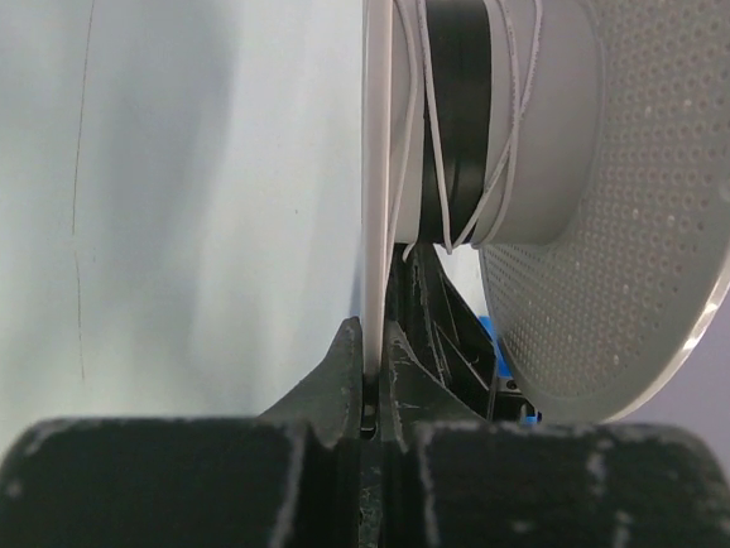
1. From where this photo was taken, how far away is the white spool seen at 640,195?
Roughly 15.5 cm from the viewpoint.
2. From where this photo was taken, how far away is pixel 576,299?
Roughly 18.1 cm from the viewpoint.
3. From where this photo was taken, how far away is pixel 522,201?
Roughly 18.8 cm from the viewpoint.
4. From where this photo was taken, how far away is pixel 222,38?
Roughly 31.0 cm from the viewpoint.
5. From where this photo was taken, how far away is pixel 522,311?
Roughly 21.6 cm from the viewpoint.
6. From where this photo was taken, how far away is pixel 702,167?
Roughly 13.3 cm from the viewpoint.
